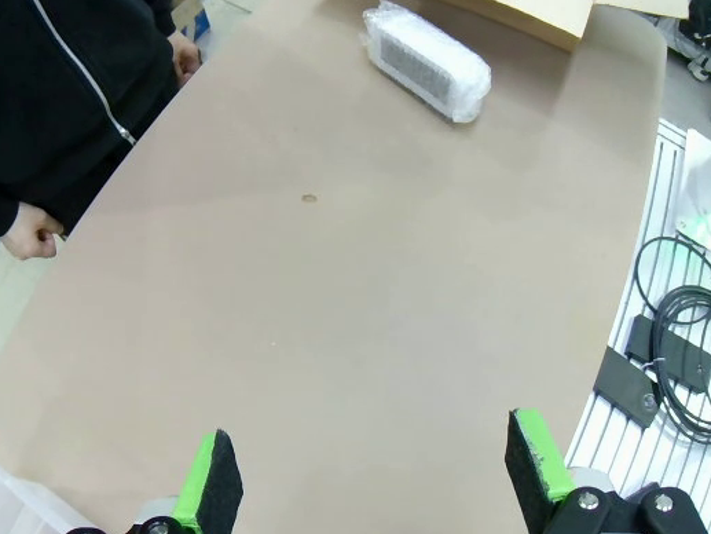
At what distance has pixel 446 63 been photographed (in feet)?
1.675

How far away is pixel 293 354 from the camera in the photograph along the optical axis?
476 millimetres

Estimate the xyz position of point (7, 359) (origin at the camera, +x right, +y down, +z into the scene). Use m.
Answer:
(-0.402, 0.103, 0.470)

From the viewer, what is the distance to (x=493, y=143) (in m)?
0.565

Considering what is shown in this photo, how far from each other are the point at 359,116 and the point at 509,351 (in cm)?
32.1

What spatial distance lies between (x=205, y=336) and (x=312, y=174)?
0.699 ft

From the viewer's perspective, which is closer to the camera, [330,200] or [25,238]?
[330,200]

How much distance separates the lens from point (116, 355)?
474 mm

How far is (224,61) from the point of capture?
2.046 ft

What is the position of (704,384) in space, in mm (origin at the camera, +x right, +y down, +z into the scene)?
(506, 162, 581)

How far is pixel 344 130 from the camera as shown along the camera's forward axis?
1.881ft

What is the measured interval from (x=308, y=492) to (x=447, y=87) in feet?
1.448

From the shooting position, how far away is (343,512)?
419 millimetres

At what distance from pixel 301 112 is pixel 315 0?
22.4 cm

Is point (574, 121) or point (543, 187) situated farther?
point (574, 121)

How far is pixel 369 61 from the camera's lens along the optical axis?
615mm

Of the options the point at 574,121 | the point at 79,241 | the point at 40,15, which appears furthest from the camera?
the point at 574,121

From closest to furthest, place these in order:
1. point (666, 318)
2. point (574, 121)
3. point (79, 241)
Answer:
point (79, 241) → point (574, 121) → point (666, 318)

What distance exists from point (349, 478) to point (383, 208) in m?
0.279

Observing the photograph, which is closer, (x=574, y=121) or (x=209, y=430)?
(x=209, y=430)

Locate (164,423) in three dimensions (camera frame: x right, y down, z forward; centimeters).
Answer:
(-18.8, 15.2, 44.9)

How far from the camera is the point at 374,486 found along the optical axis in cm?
42.8

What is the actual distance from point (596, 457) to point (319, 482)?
376 mm
